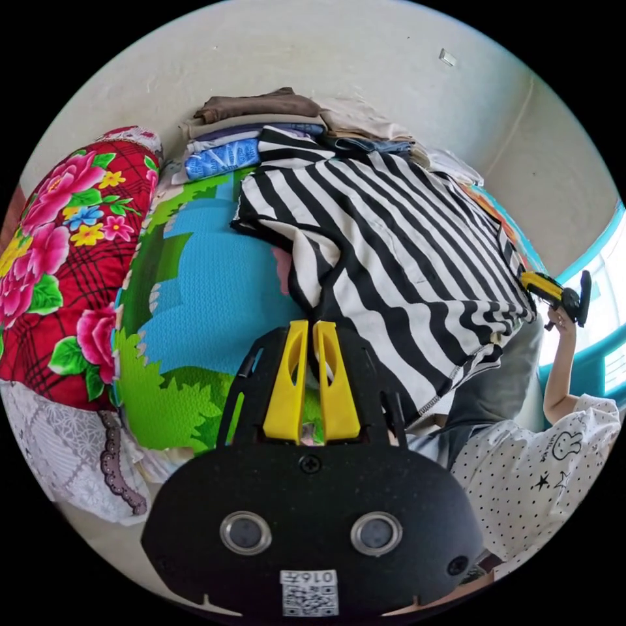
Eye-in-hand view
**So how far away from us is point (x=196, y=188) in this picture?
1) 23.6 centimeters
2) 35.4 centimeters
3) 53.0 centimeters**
2) 35.4 centimeters

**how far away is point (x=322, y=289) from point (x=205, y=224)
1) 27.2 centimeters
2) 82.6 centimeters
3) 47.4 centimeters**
1) 27.2 centimeters

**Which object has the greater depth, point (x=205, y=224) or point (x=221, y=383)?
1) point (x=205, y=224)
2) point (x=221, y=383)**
1) point (x=205, y=224)

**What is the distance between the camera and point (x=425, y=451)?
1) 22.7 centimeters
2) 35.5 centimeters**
2) 35.5 centimeters

